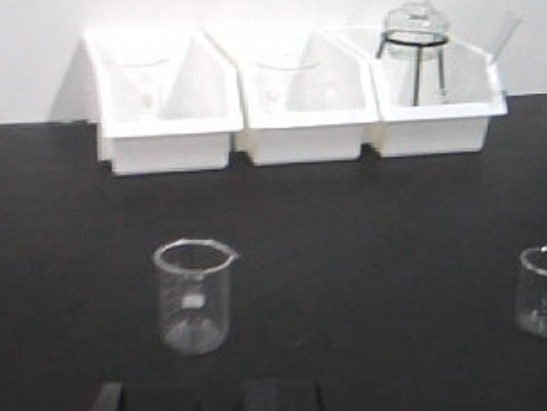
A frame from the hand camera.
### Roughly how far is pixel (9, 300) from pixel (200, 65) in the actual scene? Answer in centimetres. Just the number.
46.6

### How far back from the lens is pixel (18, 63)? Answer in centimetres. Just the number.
111.9

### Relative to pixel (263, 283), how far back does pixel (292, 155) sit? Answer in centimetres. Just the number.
27.0

